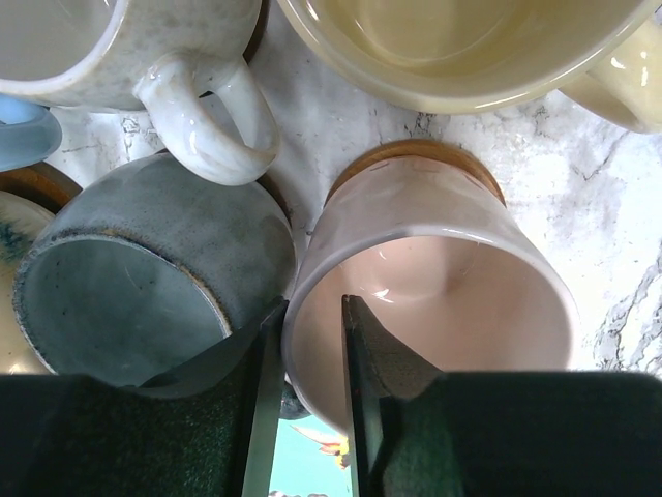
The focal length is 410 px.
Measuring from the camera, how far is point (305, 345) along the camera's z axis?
0.458ft

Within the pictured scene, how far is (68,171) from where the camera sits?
0.709 ft

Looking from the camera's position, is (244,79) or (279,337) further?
(244,79)

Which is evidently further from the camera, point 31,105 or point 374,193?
point 31,105

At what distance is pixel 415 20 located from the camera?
159 mm

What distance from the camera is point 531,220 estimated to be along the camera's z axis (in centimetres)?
19.6

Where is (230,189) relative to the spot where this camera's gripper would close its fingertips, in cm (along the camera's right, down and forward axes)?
(-3.2, -4.3, 0.4)

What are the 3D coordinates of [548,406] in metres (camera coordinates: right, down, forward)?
(0.017, 0.012, 0.032)

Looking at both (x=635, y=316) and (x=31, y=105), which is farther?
(x=635, y=316)

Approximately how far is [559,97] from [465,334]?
10.8cm

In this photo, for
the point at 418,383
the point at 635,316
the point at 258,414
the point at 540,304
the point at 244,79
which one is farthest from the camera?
the point at 635,316

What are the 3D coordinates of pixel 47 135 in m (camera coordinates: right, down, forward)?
(-0.119, -0.049, 0.166)

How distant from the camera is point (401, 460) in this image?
0.052 m

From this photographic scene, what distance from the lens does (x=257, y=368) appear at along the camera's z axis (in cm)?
9.5

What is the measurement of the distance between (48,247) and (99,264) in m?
0.050

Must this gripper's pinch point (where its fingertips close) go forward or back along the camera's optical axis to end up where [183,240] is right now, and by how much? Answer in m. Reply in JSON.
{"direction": "back", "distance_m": 0.024}

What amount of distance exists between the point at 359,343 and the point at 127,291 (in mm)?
143

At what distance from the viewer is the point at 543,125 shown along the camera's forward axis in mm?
176

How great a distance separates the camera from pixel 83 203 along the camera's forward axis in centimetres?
13.2

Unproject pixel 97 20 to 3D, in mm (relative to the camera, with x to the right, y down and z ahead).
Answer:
(-97, -96, 164)

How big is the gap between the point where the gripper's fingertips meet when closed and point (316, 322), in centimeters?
0.9

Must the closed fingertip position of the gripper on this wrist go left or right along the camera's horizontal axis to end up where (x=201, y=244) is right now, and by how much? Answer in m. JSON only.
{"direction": "left", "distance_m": 0.035}

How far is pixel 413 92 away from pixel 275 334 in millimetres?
78

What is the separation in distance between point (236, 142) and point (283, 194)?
0.296ft

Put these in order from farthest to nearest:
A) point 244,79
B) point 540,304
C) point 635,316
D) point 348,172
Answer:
1. point 635,316
2. point 348,172
3. point 244,79
4. point 540,304

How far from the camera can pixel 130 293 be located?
195 millimetres

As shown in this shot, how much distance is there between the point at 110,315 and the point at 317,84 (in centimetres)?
13.8
